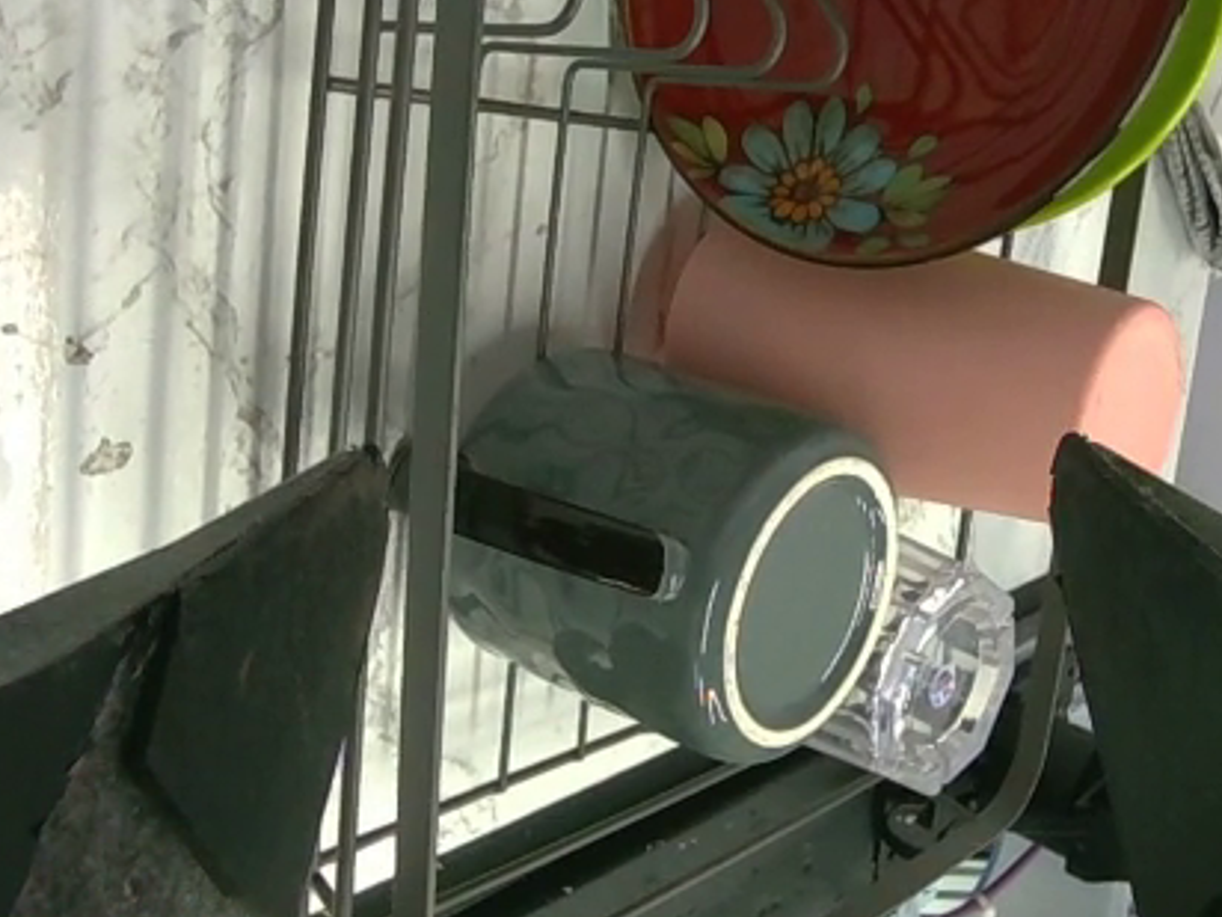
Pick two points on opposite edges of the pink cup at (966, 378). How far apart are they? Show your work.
Actual size ≈ 16.6 cm
Edges: (630, 311), (1183, 422)
Apparent size = √((1183 − 630)² + (422 − 311)²) = 564 px
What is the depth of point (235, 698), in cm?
10.4
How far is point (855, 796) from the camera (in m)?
0.524
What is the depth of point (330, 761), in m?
0.128
